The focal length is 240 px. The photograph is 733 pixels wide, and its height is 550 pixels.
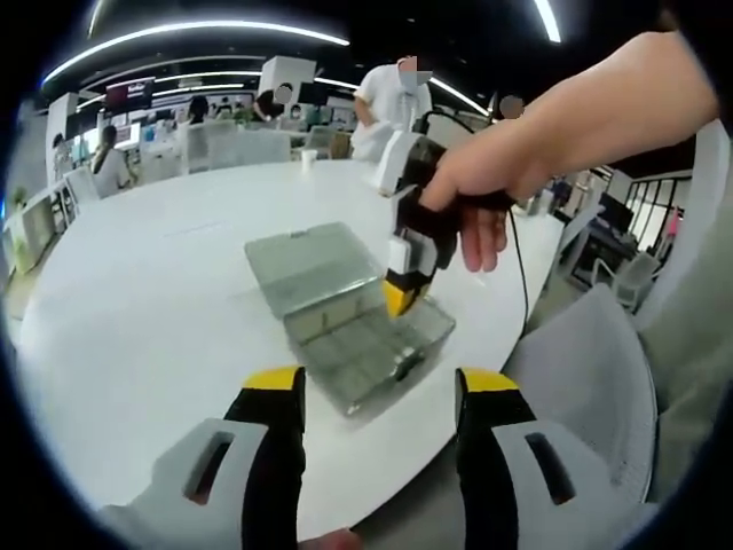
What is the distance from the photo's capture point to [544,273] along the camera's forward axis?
55.6 centimetres

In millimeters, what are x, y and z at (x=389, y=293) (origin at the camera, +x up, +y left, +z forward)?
(-29, -13, 244)

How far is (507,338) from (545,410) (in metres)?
0.158

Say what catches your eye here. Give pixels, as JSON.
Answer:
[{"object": "table", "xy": [138, 298]}]

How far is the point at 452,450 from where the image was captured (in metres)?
0.179

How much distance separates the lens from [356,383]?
0.765 feet

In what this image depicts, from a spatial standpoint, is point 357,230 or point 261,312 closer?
point 261,312

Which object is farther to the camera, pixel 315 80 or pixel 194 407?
pixel 315 80

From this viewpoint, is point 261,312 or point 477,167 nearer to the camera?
point 477,167

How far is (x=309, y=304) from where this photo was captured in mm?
271

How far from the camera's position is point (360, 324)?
12.04 inches

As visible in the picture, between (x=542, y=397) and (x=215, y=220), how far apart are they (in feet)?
2.231

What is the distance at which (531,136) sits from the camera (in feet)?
0.412

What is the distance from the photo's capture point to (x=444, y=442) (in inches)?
7.30

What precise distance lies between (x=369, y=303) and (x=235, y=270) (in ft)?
0.737

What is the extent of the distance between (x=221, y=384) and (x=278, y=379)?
0.569 feet

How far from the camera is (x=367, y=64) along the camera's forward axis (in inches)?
150.44

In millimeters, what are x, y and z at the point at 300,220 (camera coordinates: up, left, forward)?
(102, 176, 537)
